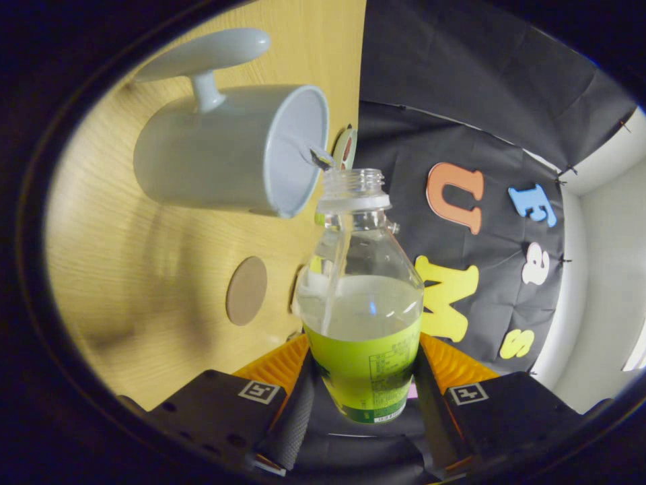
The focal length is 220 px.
For the spot at column 391, row 116 and the spot at column 255, row 236, whose distance to the camera is larger? Return JSON. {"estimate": "spot at column 391, row 116"}
Depth reading at the black cloth wall located at column 484, row 101, in m? Return JSON. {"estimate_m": 0.53}
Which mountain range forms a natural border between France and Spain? The Pyrenees
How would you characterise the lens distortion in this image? Strong, fisheye-like distortion
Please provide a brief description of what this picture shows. A gripper holds an open plastic bottle with a green label beside a pale grey mug on a wooden surface, with colourful letters on a black cloth in the background.
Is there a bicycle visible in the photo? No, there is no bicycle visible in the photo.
Range to the spot at column 387, row 283, in m? Return JSON. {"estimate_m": 0.09}
